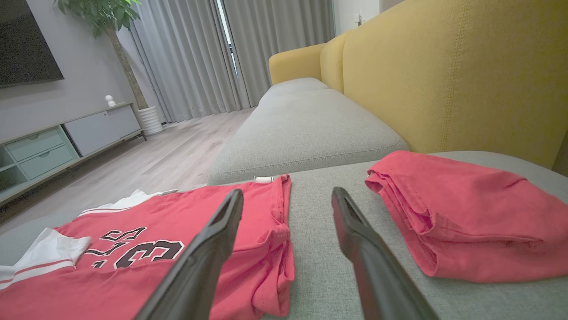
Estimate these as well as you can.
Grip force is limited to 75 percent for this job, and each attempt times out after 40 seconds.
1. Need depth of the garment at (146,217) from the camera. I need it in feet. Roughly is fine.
1 foot
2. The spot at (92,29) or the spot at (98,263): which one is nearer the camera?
the spot at (98,263)
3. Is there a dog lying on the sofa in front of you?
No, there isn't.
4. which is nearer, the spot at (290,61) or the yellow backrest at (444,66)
the yellow backrest at (444,66)
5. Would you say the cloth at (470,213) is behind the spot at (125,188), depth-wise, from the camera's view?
no
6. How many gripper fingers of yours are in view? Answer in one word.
Two
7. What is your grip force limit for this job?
75 percent
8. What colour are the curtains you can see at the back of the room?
The curtains are grey.
